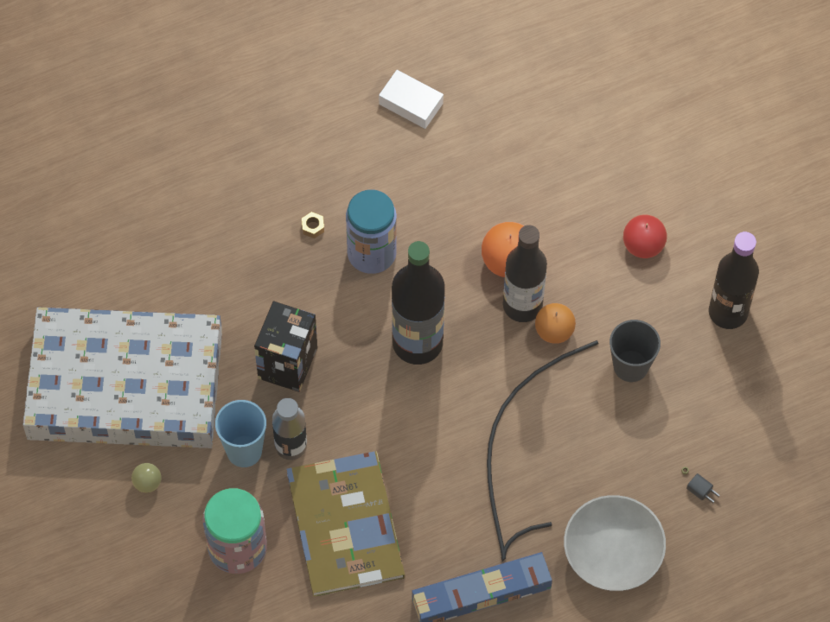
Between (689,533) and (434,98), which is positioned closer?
(689,533)

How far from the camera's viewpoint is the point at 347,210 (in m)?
4.163

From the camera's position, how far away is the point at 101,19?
4.447 m

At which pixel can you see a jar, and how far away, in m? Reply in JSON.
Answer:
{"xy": [371, 231], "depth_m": 4.132}

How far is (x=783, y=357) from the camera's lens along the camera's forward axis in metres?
4.200

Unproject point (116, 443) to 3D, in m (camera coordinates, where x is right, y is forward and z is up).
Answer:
(-0.437, 4.133, -0.194)

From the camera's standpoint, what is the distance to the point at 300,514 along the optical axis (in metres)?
4.072

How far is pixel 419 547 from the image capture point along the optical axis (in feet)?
13.346

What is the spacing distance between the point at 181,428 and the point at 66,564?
10.05 inches

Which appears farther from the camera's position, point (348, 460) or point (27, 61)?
point (27, 61)

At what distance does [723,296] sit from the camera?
13.562ft

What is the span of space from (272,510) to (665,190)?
0.788 meters

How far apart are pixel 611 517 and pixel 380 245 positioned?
52.5 centimetres

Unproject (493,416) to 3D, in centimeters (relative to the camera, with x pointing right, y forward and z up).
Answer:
(11.5, 415.6, -15.6)

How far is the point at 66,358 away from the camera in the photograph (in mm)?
4132

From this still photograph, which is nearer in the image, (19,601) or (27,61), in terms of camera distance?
(19,601)

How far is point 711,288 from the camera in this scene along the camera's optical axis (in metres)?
4.248

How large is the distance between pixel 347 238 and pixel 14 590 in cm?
71.3
